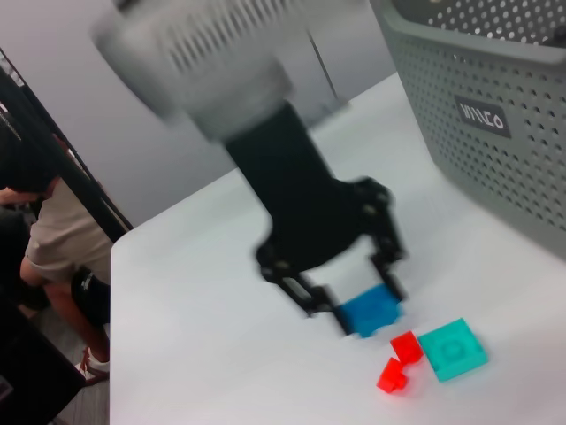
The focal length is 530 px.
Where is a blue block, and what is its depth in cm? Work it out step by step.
Position in the image: (374, 310)
Edge pixels: (350, 324), (395, 297)
Span in the image = sqrt((395 - 350)^2 + (324 - 297)^2) = 52 px
True span: about 3.5 cm
Depth = focal length * true span / span in the image = 530 * 3.5 / 52 = 35.7 cm
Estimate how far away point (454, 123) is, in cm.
38.8
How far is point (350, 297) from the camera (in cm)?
42.2
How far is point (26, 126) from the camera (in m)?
1.058
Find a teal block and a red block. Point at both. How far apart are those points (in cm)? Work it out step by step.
Teal block: pixel (453, 350), depth: about 32.8 cm
Red block: pixel (408, 349), depth: about 34.1 cm
Difference across the image: about 2.5 cm
Depth difference = 34.1 - 32.8 = 1.3 cm
Straight-line distance = sqrt(difference across the image^2 + depth difference^2) = sqrt(2.5^2 + 1.3^2) = 2.8 cm
